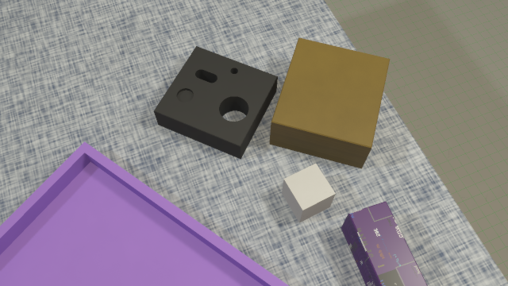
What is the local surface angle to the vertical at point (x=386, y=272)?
Roughly 90°.

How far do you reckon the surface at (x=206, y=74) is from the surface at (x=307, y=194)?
Roughly 6 inches.

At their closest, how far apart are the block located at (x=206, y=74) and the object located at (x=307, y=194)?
Roughly 2 inches.

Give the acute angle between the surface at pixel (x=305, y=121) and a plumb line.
Roughly 90°.

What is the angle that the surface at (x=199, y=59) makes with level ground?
Roughly 0°.

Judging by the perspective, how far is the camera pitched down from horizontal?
Roughly 62°.

